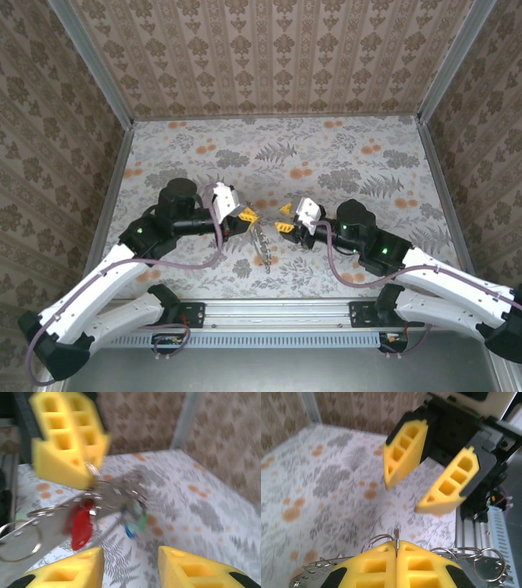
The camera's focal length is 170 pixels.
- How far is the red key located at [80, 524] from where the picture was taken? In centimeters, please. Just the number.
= 12.3
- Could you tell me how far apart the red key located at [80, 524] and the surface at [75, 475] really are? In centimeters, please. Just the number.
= 3.8
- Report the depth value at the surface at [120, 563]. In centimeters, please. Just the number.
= 36.0
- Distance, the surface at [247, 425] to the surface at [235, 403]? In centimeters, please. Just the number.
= 9.5
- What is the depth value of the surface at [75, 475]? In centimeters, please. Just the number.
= 10.5
